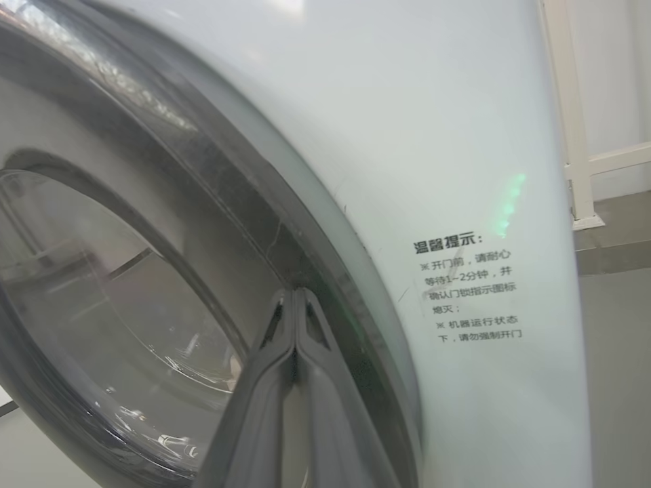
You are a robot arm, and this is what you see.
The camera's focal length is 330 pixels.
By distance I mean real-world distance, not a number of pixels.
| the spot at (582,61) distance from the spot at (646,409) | 673 millimetres |
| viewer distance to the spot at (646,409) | 508 millimetres |
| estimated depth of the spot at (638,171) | 822 millimetres |
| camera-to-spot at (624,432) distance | 492 millimetres |
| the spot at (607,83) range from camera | 751 millimetres |
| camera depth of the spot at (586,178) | 801 millimetres |
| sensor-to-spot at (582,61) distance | 746 millimetres |
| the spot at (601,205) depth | 848 millimetres |
